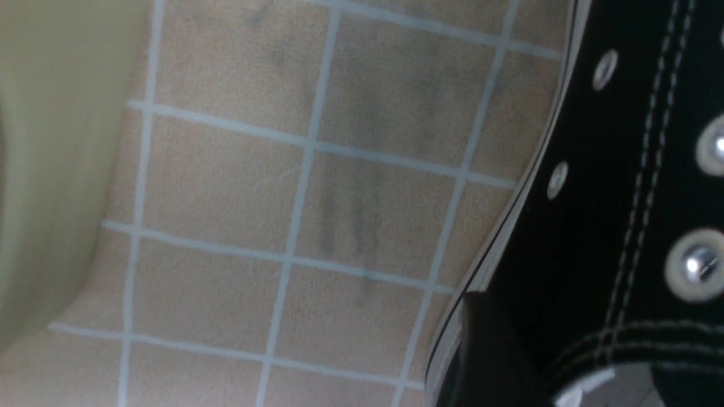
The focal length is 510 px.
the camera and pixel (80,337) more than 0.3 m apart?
no
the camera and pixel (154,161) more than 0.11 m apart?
yes
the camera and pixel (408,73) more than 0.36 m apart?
no
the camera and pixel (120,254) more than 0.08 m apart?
yes
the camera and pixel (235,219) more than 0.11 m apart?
yes
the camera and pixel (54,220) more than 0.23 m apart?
no
